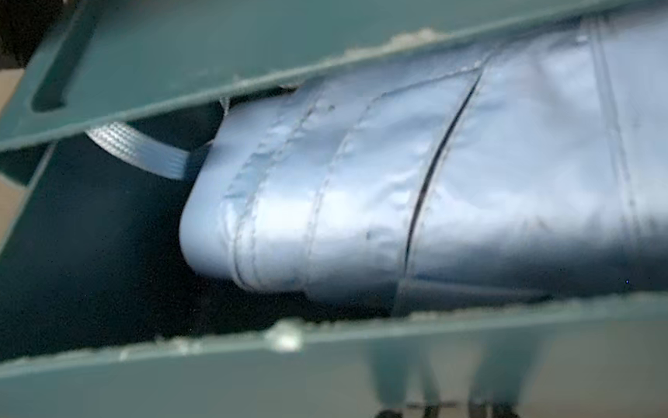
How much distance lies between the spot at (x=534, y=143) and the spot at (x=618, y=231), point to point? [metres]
0.019 metres
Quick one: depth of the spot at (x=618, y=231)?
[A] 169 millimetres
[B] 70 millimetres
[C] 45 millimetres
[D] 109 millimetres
[B]
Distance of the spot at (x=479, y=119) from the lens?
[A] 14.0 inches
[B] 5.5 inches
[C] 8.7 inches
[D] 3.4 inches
[D]
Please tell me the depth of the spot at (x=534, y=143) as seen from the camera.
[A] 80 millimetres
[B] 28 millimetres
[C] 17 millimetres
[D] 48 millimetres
[A]
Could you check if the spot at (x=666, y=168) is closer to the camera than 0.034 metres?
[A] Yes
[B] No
[B]
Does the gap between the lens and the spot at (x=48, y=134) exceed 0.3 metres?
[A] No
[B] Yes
[A]
